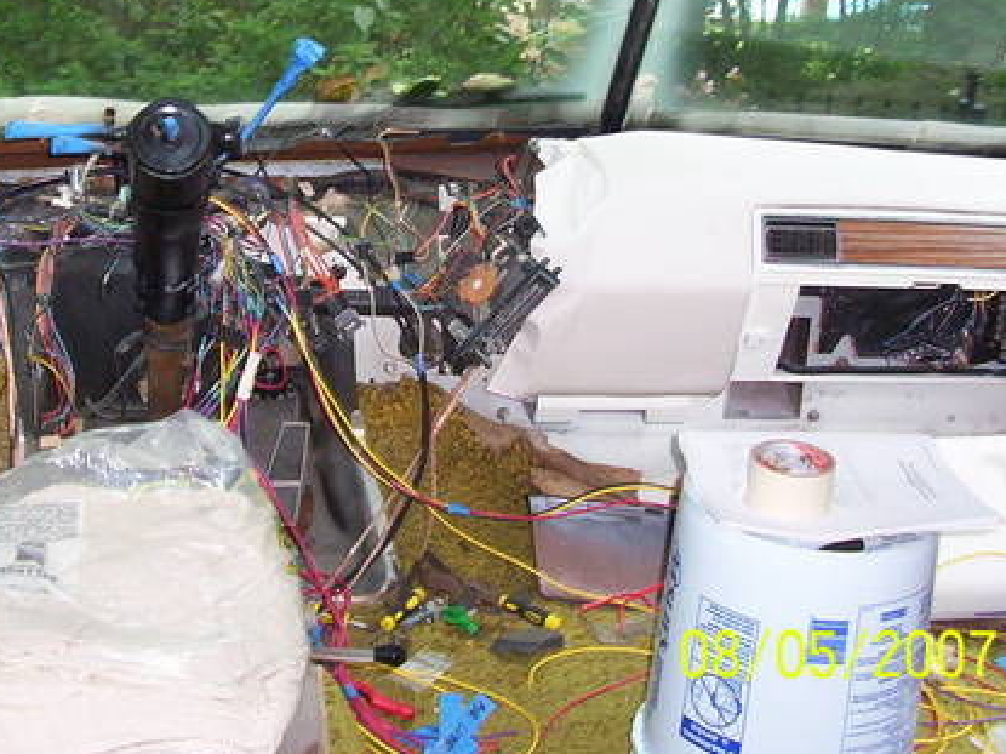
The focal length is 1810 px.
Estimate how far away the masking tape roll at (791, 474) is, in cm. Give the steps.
Endpoints: (747, 477), (834, 477)
Real size ~ 8.8 cm
Size in pixels = 834 - 747 = 87 px
Depth = focal length * real size / size in pixels = 1810 * 8.8 / 87 = 183.1 cm
